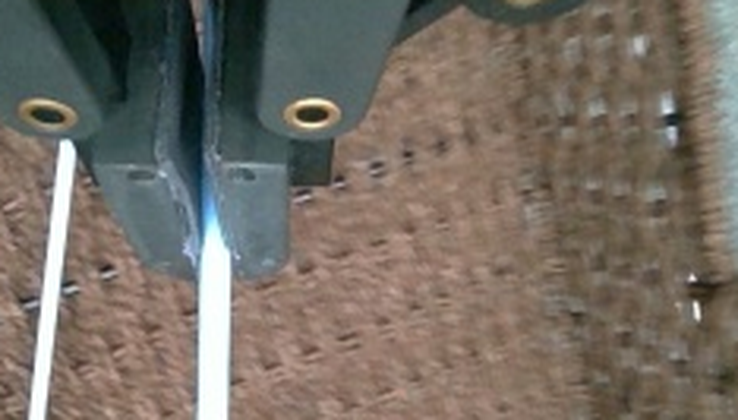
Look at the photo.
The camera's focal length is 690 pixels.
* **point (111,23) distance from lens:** 2.9 in
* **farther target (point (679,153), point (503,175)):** point (503,175)
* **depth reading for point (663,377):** 8.2 in
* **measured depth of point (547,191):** 9.0 in
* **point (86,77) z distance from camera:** 2.6 in
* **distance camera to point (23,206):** 7.0 in
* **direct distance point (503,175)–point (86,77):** 6.9 in
